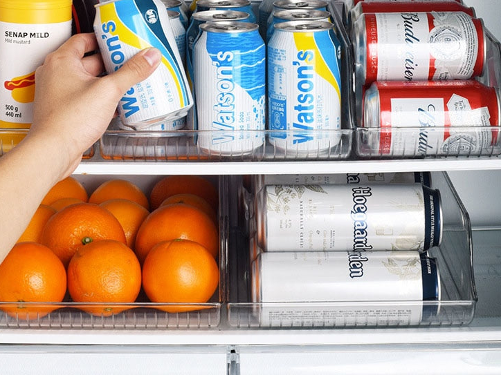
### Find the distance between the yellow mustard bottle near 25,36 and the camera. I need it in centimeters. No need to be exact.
Its depth is about 105 centimeters.

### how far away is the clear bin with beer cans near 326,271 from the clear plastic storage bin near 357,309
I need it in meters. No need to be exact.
~0.04 meters

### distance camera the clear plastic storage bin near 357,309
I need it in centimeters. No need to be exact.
Somewhere near 112 centimeters.

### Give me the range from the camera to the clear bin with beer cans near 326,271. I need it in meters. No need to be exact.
It's roughly 1.14 meters from the lens.

